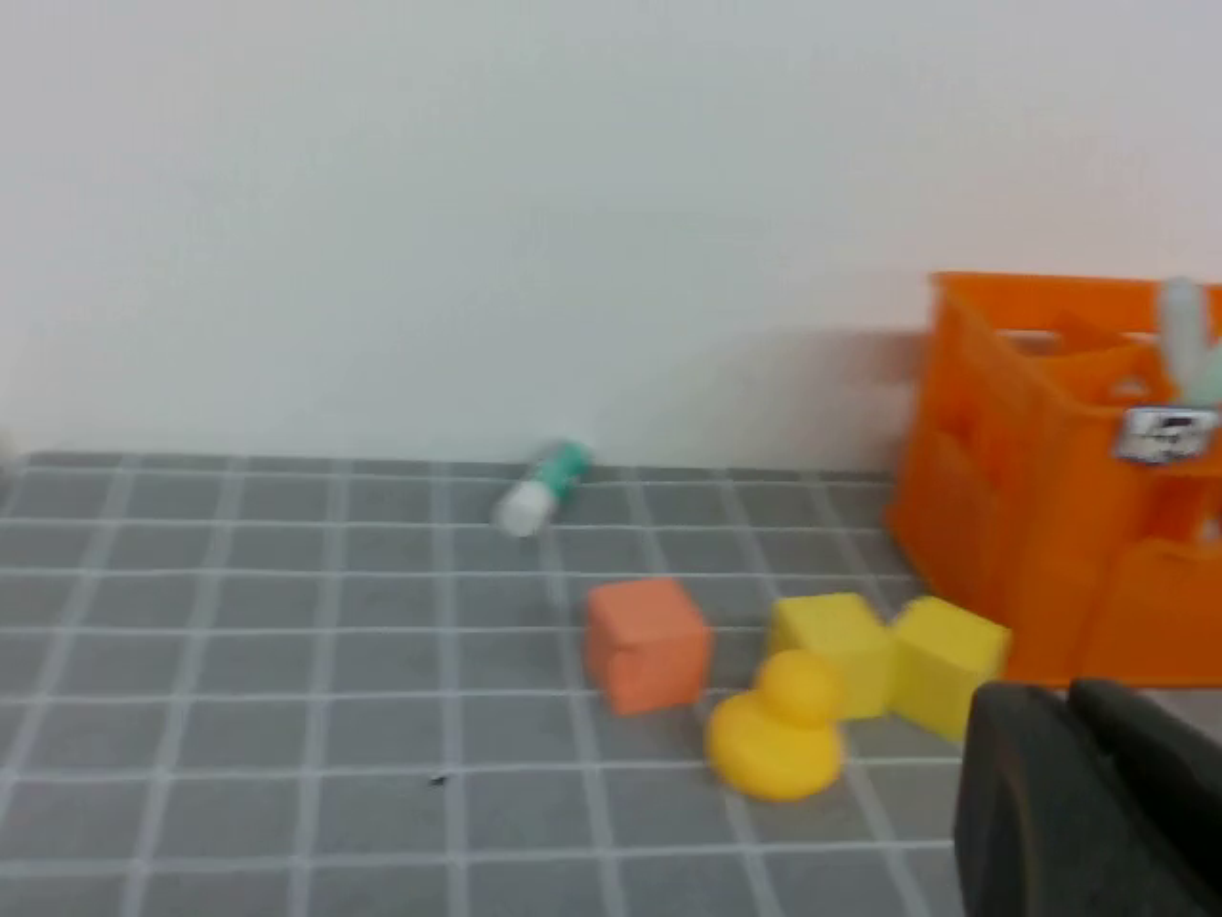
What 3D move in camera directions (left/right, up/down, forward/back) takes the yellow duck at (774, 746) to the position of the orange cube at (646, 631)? Left by 1.8 inches / up by 1.5 inches / forward by 1.1 inches.
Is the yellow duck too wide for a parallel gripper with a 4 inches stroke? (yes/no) No.
